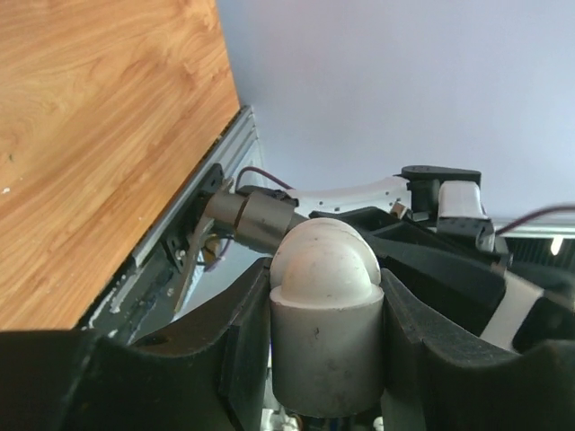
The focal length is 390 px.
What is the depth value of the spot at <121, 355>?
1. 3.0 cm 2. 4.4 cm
2
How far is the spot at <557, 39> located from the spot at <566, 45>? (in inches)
0.7 in
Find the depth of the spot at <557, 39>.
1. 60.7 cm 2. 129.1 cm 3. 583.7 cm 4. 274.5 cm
1
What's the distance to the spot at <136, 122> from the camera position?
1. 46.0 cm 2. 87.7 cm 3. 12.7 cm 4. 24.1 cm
1
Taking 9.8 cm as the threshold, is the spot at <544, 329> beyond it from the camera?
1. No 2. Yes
2
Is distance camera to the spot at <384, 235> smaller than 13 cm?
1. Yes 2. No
2
